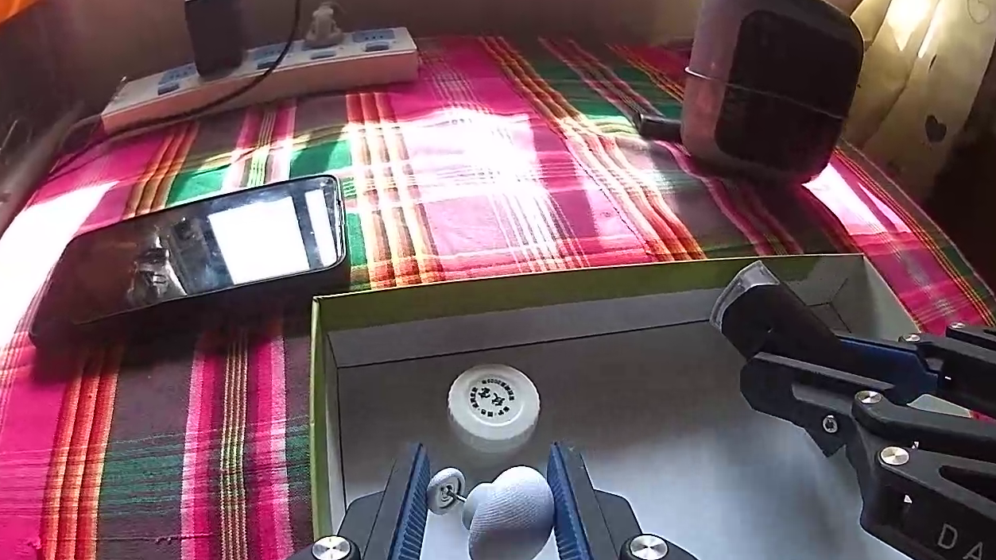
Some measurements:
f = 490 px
How much jaw opening does the white cap at <492, 403> require? A rough figure will do. Answer: 3 cm
the depth at the white cap at <492, 403>? A rough figure will do. Answer: 14 cm
